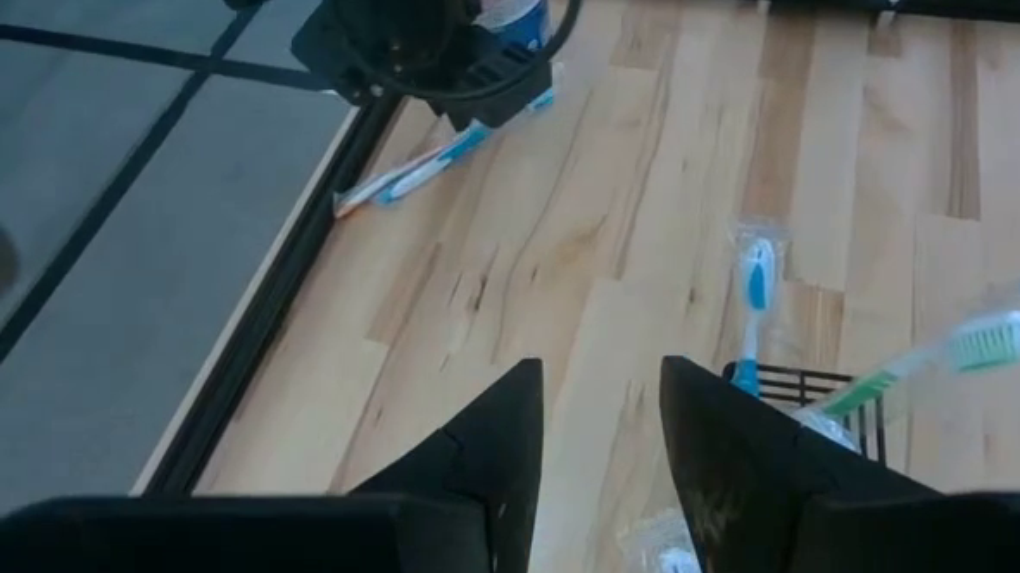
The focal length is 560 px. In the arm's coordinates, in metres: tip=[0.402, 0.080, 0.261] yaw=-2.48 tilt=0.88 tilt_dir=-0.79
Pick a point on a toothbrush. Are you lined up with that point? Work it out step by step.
Toothbrush: pixel (756, 258)
Where the gripper would land if lowered straight down: (636, 529)
Offset right in the image ~ 0.058 m
Offset up in the image ~ 0.081 m
Image right, in the arm's axes = (cos(yaw), sin(yaw)) = (cos(-2.48), sin(-2.48)) = (-0.789, -0.614)
Image up, in the arm's axes = (-sin(yaw), cos(yaw)) = (0.614, -0.789)
Move = offset right * image right + offset up * image up = 0.058 * (-0.789, -0.614) + 0.081 * (0.614, -0.789) = (0.004, -0.100) m
Goal = tip + move = (0.402, 0.080) + (0.004, -0.100) = (0.406, -0.020) m
Distance to move = sqrt(0.004**2 + (-0.100)**2) = 0.100 m
Lined up (within 0.02 m)? 0.100 >= 0.02, so no
